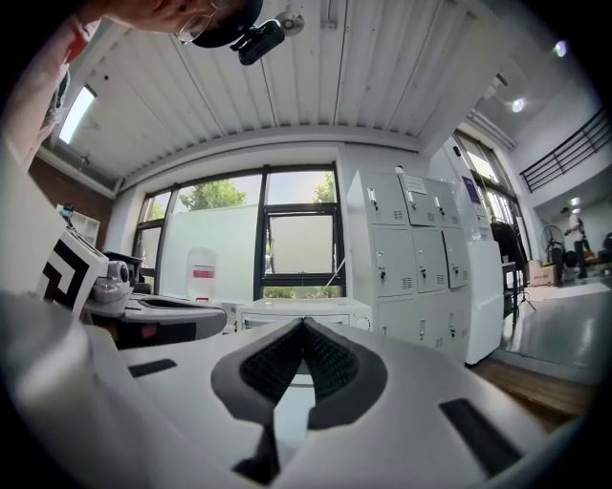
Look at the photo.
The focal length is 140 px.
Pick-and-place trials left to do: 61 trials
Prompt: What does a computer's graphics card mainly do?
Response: renders images for the display

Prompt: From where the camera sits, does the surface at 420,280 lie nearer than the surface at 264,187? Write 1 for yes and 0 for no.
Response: 1

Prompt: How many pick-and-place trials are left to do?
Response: 61 trials

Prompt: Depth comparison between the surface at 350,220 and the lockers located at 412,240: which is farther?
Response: the surface at 350,220

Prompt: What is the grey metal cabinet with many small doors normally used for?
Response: storing personal belongings

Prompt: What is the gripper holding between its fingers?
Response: nothing

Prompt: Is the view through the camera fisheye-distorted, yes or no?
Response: Yes

